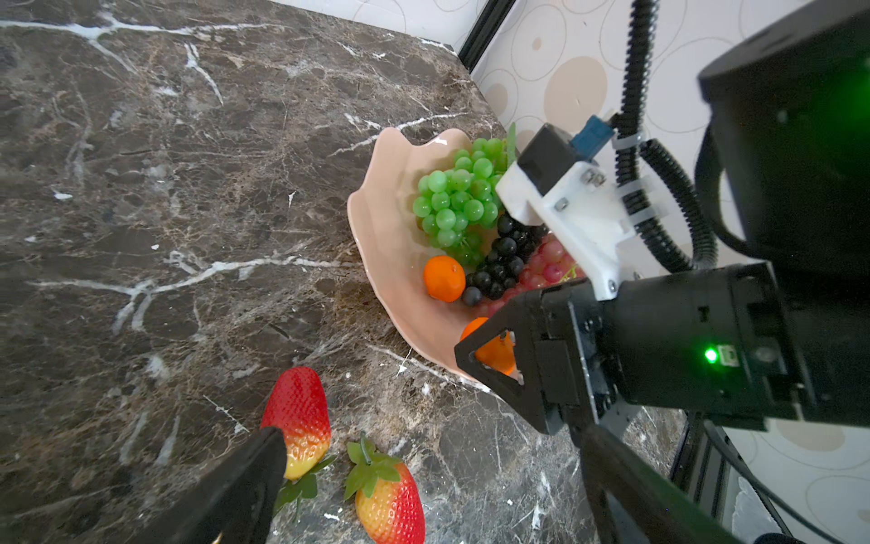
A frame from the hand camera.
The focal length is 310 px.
How far left/right must the TCP travel to sit in line with the red strawberry at x=297, y=412 (inches)?
3.1 inches left, approximately.
Tell me whether the orange at x=442, y=273 sits left of the fingers. (yes/no)
no
Robot, how far forward along the approach axis is the red strawberry at x=297, y=412 from your fingertips (inches)?
2.7 inches more.
Is the gripper pointing at the fruit bowl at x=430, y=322 tightly enough, meaning within 1 inch? (yes/no)
no
The orange at x=442, y=273 is how far from the camera (inches)?
Maybe 11.2 inches.
